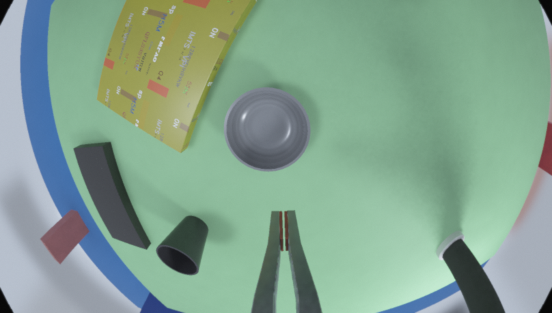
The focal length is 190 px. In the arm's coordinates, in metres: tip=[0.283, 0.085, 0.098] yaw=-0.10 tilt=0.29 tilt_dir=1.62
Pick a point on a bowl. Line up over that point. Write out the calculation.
Bowl: pixel (267, 129)
Going straight down, the gripper lands at: (285, 160)
Error right in the picture: about -0.020 m
Error up in the picture: about 0.033 m
Picture right, in the arm's axes = (cos(yaw), sin(yaw)) = (cos(-0.10), sin(-0.10)) = (0.995, -0.100)
Picture up, in the arm's axes = (-sin(yaw), cos(yaw)) = (0.100, 0.995)
Move = error right * picture right + error up * picture up = -0.020 * (0.995, -0.100) + 0.033 * (0.100, 0.995) = (-0.017, 0.035) m
Target = tip + move = (0.283, 0.085) + (-0.017, 0.035) = (0.266, 0.120) m
Distance to move = sqrt((-0.017)^2 + 0.035^2) = 0.039 m
Lined up before moving (within 0.02 m)? 0.039 >= 0.02, so no
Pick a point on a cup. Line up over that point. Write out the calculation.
Cup: pixel (185, 242)
Going straight down, the gripper lands at: (285, 160)
Error right in the picture: about -0.140 m
Error up in the picture: about -0.106 m
Picture right, in the arm's axes = (cos(yaw), sin(yaw)) = (cos(-0.10), sin(-0.10)) = (0.995, -0.100)
Picture up, in the arm's axes = (-sin(yaw), cos(yaw)) = (0.100, 0.995)
Move = error right * picture right + error up * picture up = -0.140 * (0.995, -0.100) + (-0.106) * (0.100, 0.995) = (-0.150, -0.091) m
Target = tip + move = (0.283, 0.085) + (-0.150, -0.091) = (0.133, -0.006) m
Distance to move = sqrt((-0.150)^2 + (-0.091)^2) = 0.175 m
Lined up before moving (within 0.02 m)? 0.175 >= 0.02, so no
